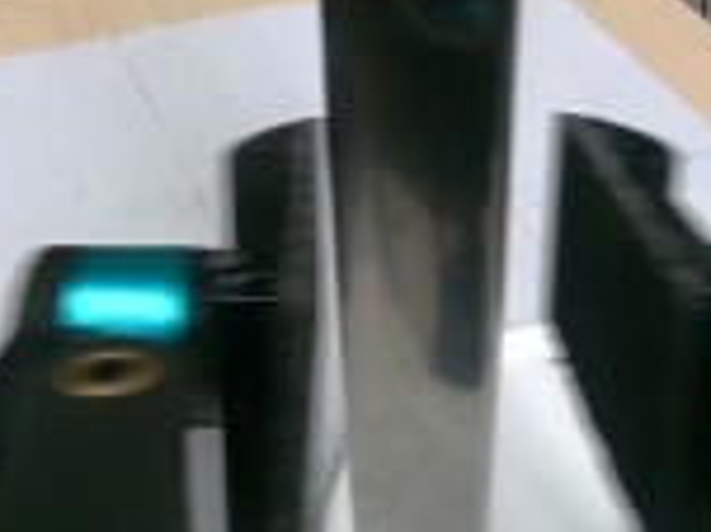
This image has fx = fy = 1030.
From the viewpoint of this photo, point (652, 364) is 8.1cm away.
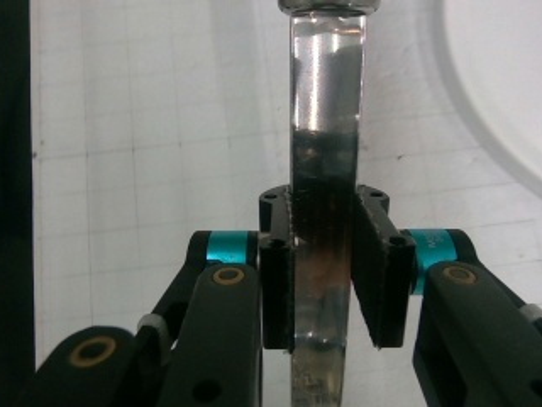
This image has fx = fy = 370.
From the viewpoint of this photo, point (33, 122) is 18.8cm away.
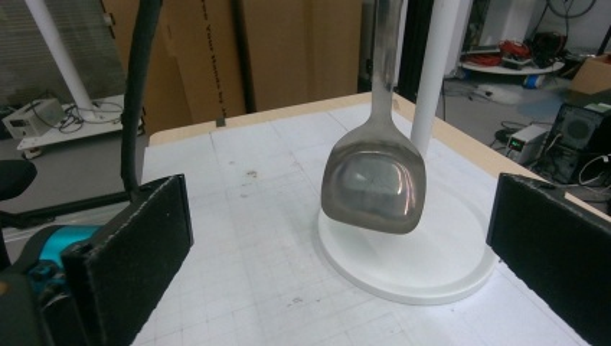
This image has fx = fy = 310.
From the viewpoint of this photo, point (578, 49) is 279.4cm away.
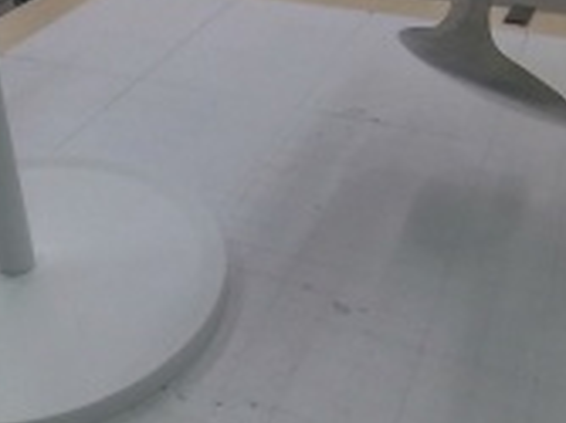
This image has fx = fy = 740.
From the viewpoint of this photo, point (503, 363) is 33.1cm away.
